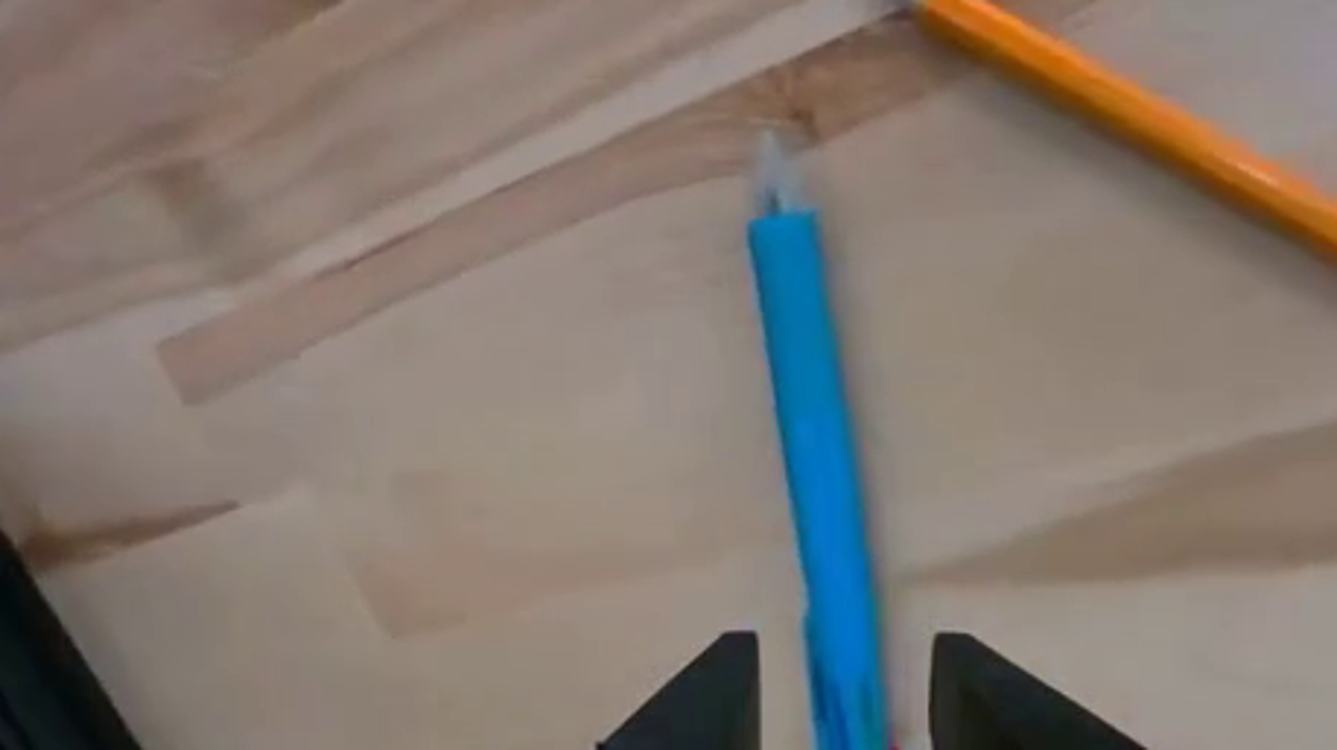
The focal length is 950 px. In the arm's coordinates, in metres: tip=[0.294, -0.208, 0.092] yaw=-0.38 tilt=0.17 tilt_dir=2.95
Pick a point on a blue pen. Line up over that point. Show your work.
Blue pen: at (818, 477)
Going straight down, the gripper lands at: (897, 445)
Offset right in the picture ≈ -0.015 m
Offset up in the picture ≈ -0.005 m
Picture right, in the arm's axes = (cos(yaw), sin(yaw)) = (cos(-0.38), sin(-0.38)) = (0.929, -0.371)
Picture up, in the arm's axes = (-sin(yaw), cos(yaw)) = (0.371, 0.929)
Move = offset right × picture right + offset up × picture up = -0.015 × (0.929, -0.371) + (-0.005) × (0.371, 0.929) = (-0.016, 0.001) m
Goal = tip + move = (0.294, -0.208) + (-0.016, 0.001) = (0.278, -0.207) m
Length of the move = √((-0.016)² + 0.001²) = 0.016 m
Lined up already (within 0.02 m)? 0.016 < 0.02, so yes
